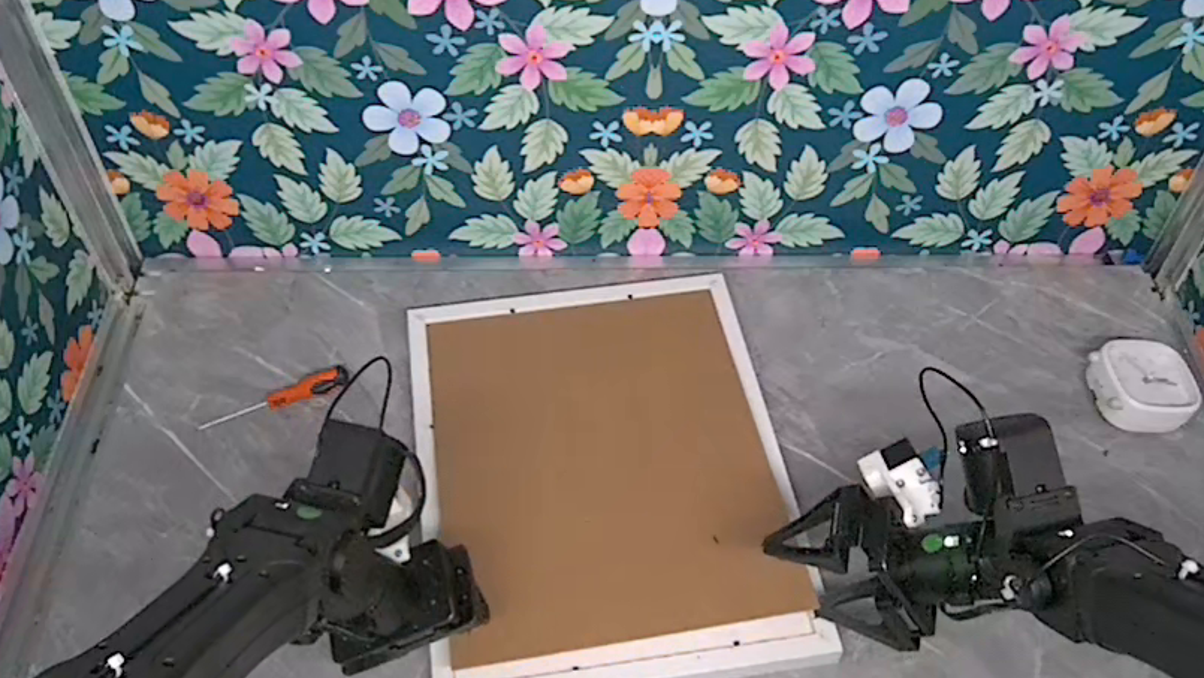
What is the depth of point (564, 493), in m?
1.00
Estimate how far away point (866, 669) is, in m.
0.93
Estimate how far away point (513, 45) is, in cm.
105.0
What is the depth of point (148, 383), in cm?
112.2
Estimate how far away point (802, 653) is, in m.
0.92
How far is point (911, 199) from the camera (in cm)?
119.6
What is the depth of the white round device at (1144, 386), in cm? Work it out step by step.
Edges: (1086, 386), (1201, 386)
True size ≈ 11.7 cm
Apparent size = 1201 - 1086 = 115 px
Focal length ≈ 1100 px
Distance = focal length × true size / apparent size = 1100 × 11.7 / 115 = 111.9 cm
